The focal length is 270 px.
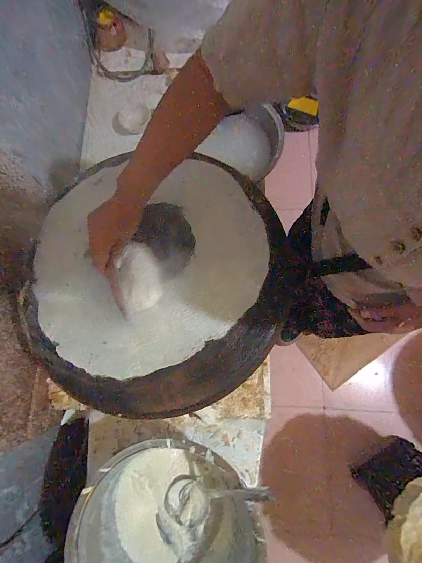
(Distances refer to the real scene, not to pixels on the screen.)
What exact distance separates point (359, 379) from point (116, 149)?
4.301 ft

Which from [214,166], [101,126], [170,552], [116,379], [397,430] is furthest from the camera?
[397,430]

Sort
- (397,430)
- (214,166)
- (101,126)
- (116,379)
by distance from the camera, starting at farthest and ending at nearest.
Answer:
1. (397,430)
2. (101,126)
3. (214,166)
4. (116,379)

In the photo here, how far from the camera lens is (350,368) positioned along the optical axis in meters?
1.179

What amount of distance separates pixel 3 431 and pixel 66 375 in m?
0.274

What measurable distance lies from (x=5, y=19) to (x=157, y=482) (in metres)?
1.134

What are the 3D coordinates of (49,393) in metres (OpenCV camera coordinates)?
(-0.435, 0.301, 0.716)

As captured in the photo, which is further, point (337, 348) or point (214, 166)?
point (337, 348)

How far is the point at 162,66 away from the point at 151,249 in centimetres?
74.4

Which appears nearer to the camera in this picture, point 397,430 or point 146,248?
point 146,248

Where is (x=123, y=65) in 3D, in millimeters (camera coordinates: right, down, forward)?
(-306, -757, 943)

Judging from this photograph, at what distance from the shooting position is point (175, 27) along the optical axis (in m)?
0.859

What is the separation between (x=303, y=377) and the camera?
1.189 metres

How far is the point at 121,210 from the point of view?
510 mm

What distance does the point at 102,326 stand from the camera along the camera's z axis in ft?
1.616

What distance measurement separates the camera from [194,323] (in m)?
0.485

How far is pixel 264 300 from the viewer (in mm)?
502

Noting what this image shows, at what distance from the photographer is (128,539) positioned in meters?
0.625

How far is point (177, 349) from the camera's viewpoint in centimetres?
47.6

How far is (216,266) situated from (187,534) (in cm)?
64.2

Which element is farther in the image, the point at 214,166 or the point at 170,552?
the point at 170,552

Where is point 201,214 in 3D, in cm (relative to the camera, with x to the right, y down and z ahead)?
(-1.9, -13.4, 54.0)

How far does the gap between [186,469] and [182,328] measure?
43.1cm
